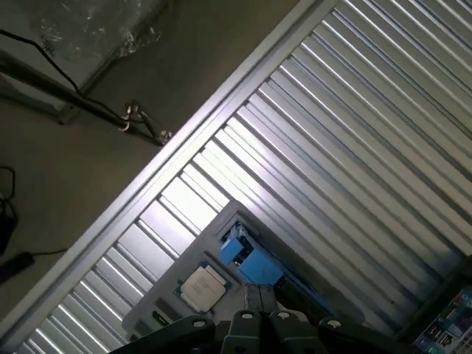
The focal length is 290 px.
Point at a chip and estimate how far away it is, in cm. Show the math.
Position in the image: (203, 286)
Edges: (188, 305), (218, 272)
Apparent size = sqrt((218 - 188)**2 + (305 - 272)**2) = 45 px
Physical size ~ 5.0 cm
Depth = focal length * physical size / apparent size = 290 * 5.0 / 45 = 32.2 cm
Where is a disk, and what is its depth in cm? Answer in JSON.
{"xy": [250, 259], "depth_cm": 19.4}
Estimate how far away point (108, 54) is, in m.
1.097
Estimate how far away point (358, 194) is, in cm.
35.3
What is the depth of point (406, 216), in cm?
35.1
